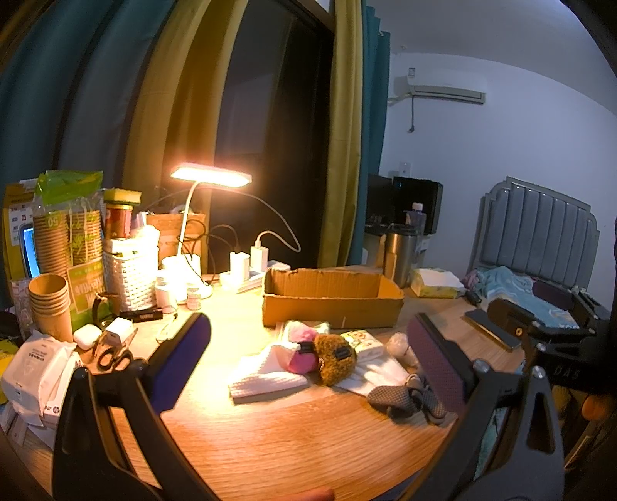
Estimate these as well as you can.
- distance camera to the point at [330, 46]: 102.3 centimetres
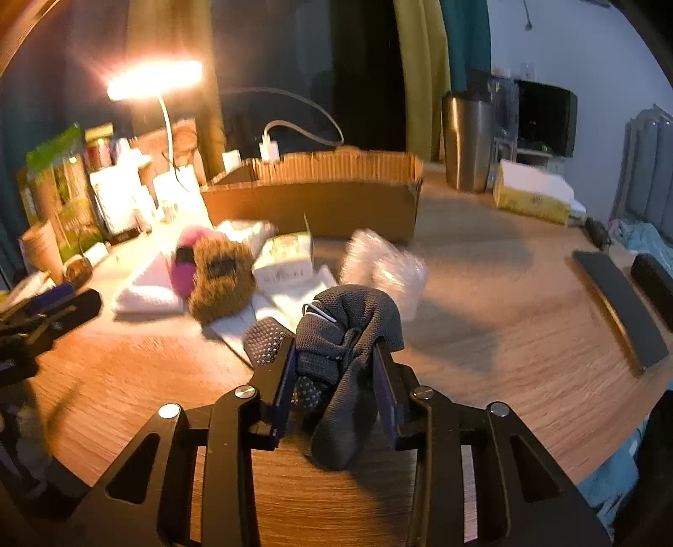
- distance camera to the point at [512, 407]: 11.0 centimetres
